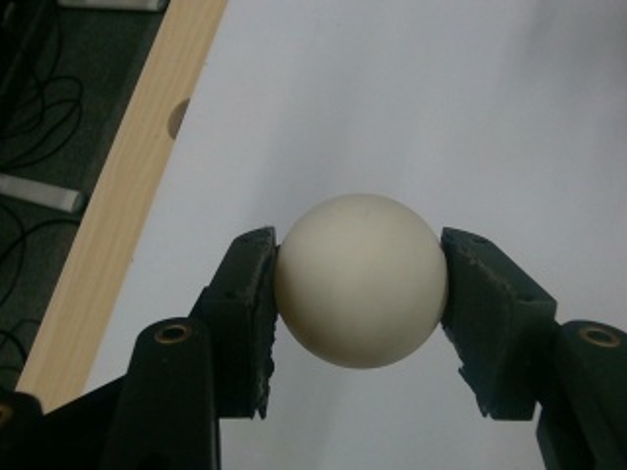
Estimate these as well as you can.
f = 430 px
Q1. Which is at a greater distance from the camera, the point at (112,261) or the point at (281,402)? Answer in a sentence.
A1. Comparing the point at (281,402) and the point at (112,261), the more distant object is the point at (112,261).

Q2. Tell me if the point at (363,44) is nearer to the camera than 20 cm. True or false?
A2. false

Q3. Tell me which of the point at (496,38) and the point at (38,273) sits nearer to the lens. Answer in a sentence.
A3. The nearer to the camera, of the point at (496,38) and the point at (38,273), is the point at (496,38).

